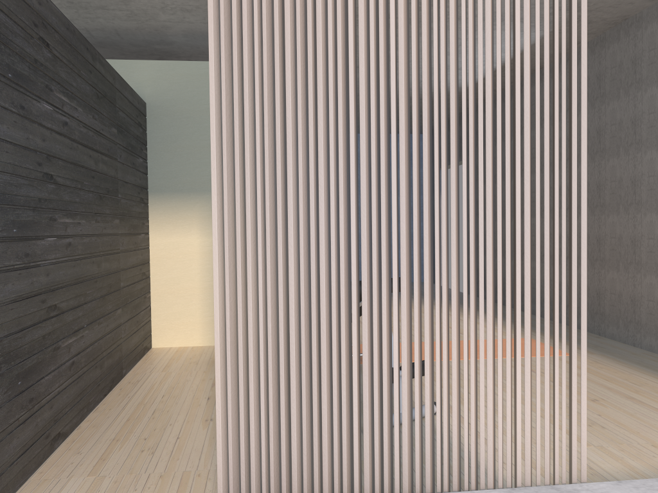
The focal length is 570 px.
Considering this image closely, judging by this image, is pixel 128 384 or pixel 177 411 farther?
pixel 128 384

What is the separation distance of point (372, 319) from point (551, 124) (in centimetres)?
520

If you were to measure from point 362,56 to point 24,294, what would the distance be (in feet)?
5.65

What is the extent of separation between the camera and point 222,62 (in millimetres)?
1566

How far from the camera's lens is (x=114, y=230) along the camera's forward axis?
12.5 feet

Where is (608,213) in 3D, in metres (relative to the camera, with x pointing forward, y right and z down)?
(5.13, 2.51, -0.30)

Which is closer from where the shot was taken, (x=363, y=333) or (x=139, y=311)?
(x=363, y=333)

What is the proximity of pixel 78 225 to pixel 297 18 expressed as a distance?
2.03 meters

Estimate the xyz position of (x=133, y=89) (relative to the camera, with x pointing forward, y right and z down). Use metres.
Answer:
(4.46, -1.53, -1.23)

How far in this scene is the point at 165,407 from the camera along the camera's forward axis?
10.9 feet

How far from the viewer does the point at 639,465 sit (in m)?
2.43

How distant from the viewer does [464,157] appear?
5.41 feet

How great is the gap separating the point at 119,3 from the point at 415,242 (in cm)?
375

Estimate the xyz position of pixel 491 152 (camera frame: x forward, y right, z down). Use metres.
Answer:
(1.67, 0.48, -0.28)

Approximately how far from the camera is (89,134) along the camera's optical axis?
130 inches

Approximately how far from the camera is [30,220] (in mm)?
2446

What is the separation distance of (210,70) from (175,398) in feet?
8.09

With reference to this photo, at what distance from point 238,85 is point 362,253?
580 mm

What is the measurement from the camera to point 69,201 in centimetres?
295

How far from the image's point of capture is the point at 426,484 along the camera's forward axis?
1.67 metres

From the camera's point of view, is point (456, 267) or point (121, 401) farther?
point (121, 401)

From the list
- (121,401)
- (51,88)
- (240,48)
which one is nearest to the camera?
(240,48)

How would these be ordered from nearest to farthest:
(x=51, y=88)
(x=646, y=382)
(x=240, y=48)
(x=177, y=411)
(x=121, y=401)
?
(x=240, y=48), (x=51, y=88), (x=177, y=411), (x=121, y=401), (x=646, y=382)
